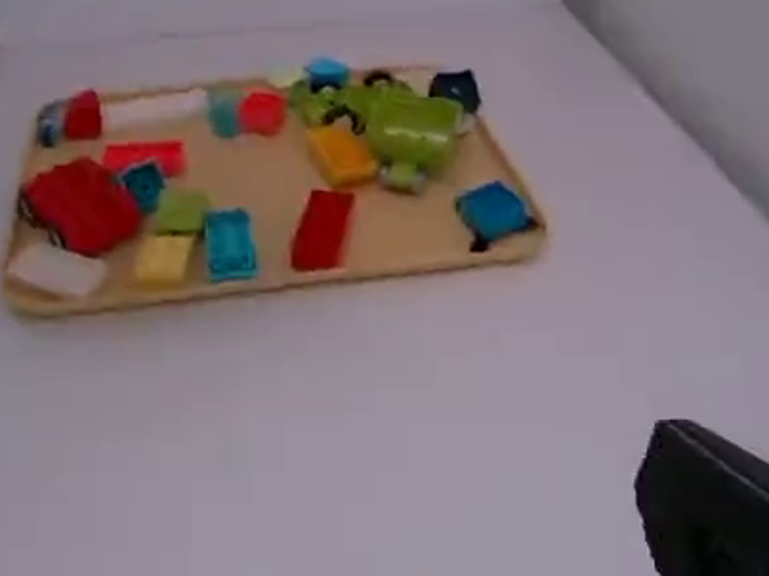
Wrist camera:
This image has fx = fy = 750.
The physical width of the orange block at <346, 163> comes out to 39 mm.
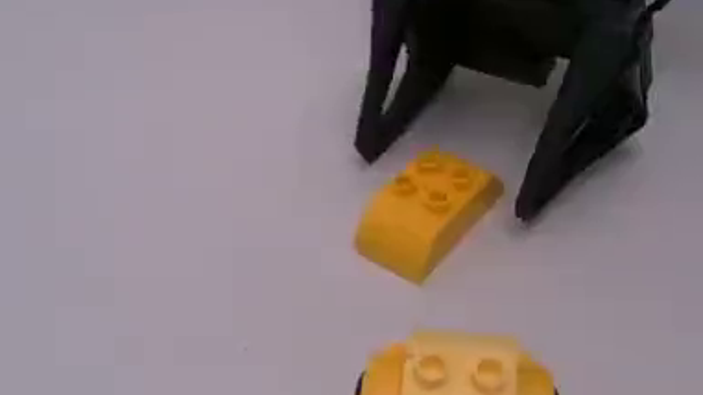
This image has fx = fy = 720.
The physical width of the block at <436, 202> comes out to 35 mm.
